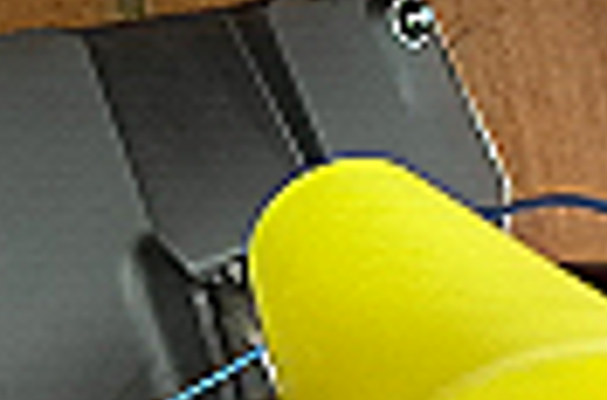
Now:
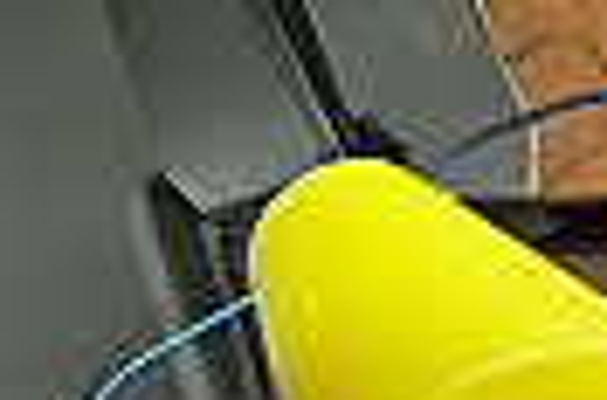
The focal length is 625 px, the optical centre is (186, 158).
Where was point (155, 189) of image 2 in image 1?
[146, 252]
